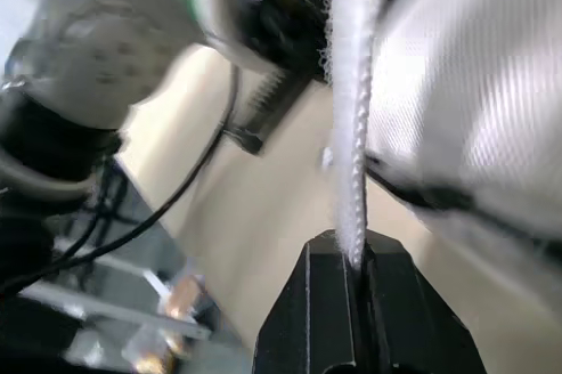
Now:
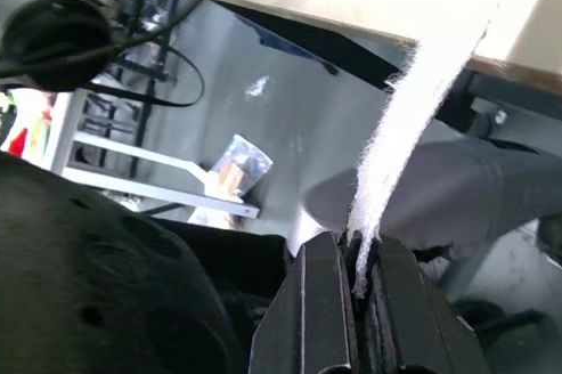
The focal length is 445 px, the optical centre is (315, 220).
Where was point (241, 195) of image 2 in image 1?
[194, 315]
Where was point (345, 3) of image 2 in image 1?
hidden
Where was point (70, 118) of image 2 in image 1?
hidden
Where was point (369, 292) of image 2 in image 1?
on the gripper
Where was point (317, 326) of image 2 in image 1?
on the gripper
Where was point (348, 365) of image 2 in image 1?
on the gripper
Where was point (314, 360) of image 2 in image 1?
on the gripper
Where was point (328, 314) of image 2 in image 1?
on the gripper
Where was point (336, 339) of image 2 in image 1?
on the gripper
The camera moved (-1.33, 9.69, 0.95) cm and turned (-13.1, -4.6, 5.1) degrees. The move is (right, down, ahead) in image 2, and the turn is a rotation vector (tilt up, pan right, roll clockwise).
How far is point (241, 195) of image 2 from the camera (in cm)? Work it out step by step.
In image 1: (194, 315)
Lens distortion: small
Corrected for the turn = (194, 315) rotated by (13.1, 4.6, -5.1) degrees = (238, 220)
Disparity in y = 220 - 195 = 25 px
Pixels from centre = 220 - 220 = 0 px
Depth = (focal length * move down - pixels from centre * move ahead) / disparity = (445 * 9.69 - 0 * 0.95) / 25 = (4312.05 - 0) / 25 = 4312.05 / 25 = 172.5 cm
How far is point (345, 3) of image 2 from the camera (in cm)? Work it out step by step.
In image 1: hidden, so can't triangulate
Estimated depth ~ 19.1 cm
